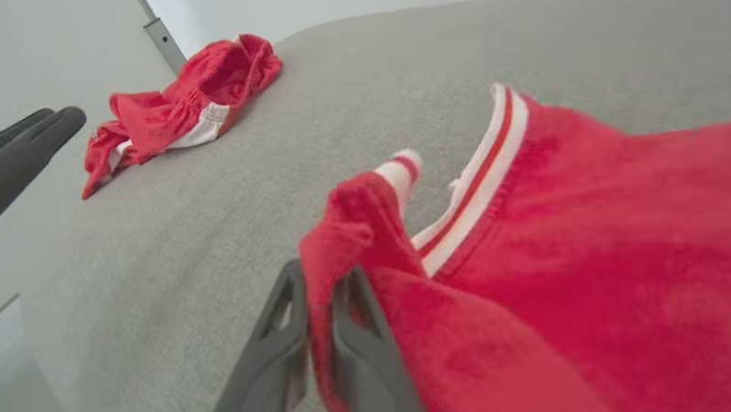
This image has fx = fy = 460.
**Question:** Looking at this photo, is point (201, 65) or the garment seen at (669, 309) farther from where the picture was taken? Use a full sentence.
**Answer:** In this photo, of point (201, 65) and the garment seen at (669, 309), the more distant one is point (201, 65).

